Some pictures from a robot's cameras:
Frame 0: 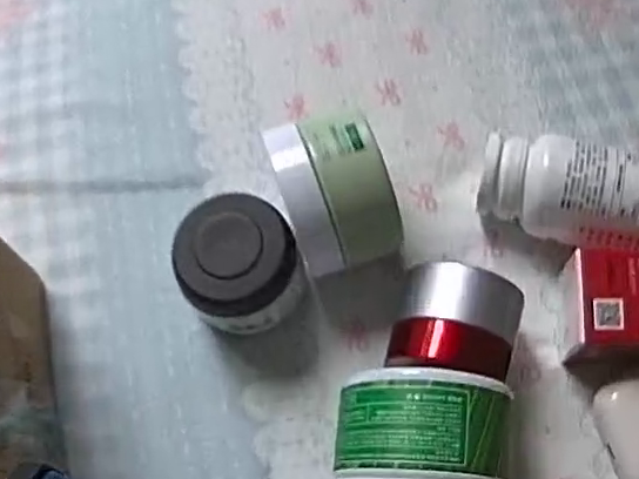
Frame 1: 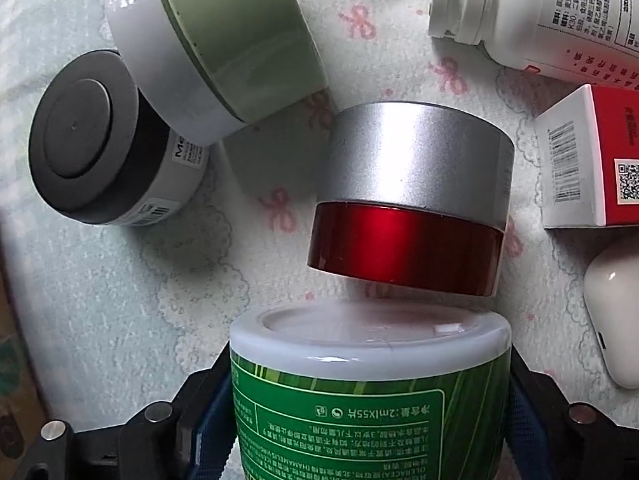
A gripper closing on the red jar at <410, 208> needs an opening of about 5 cm.
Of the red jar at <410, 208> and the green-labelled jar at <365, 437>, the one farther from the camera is the red jar.
